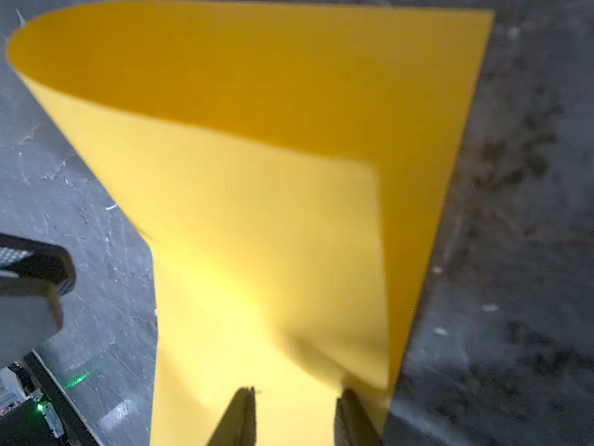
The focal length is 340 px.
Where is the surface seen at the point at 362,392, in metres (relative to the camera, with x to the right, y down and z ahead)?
(0.017, 0.041, 0.089)

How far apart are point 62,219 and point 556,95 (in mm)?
220

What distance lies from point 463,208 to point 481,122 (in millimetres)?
14

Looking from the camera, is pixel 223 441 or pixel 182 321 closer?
pixel 223 441

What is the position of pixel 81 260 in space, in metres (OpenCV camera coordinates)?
(-0.120, 0.019, 0.192)

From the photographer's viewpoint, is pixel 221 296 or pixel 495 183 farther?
pixel 221 296

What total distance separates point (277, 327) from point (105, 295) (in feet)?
0.436

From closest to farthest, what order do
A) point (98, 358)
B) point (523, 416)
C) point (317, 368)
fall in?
point (523, 416) < point (317, 368) < point (98, 358)

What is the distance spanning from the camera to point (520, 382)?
0.065m

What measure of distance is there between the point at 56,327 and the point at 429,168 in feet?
0.350

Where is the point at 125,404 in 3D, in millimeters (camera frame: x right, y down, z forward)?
(-115, 113, 233)

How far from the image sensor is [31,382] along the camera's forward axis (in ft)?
1.288

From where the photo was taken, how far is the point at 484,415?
7.2 cm

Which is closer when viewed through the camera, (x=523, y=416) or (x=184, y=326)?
(x=523, y=416)

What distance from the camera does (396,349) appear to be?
7.9 centimetres

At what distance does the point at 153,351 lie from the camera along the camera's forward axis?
17.1 cm

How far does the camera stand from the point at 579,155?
4.9 cm

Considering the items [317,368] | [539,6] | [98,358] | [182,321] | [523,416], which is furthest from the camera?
[98,358]

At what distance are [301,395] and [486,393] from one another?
0.173 ft

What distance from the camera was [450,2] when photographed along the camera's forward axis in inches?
2.03

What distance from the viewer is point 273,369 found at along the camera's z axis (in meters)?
0.109

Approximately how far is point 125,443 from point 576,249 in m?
0.315

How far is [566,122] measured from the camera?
0.158 feet
